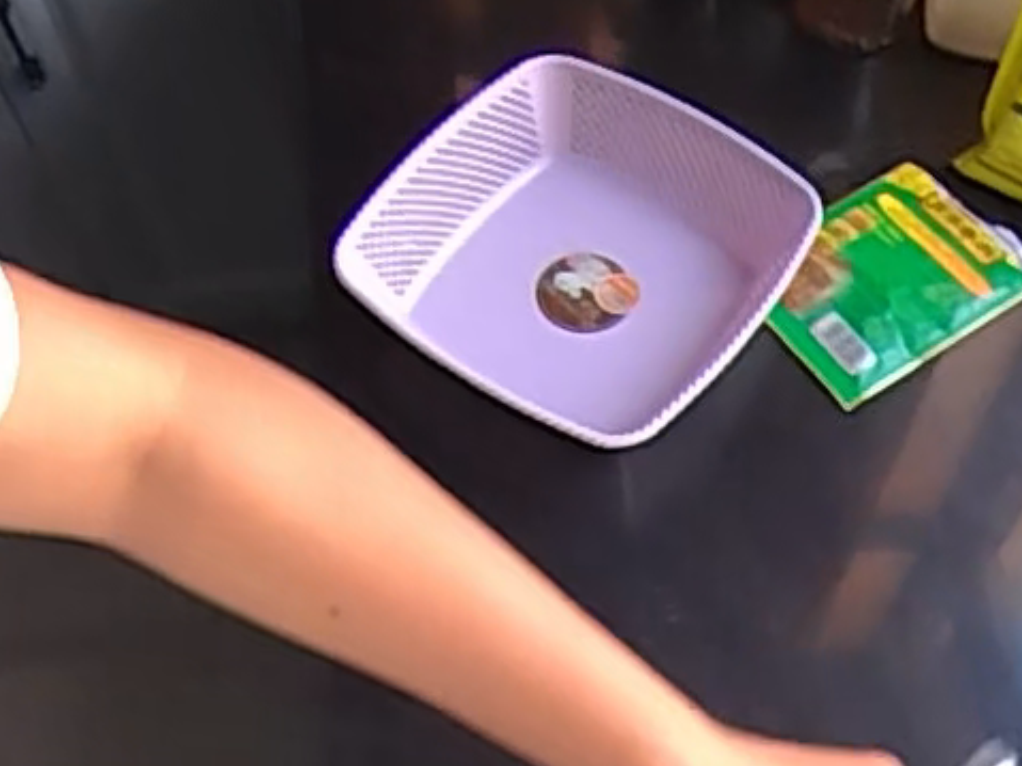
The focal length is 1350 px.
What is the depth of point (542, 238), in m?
0.769
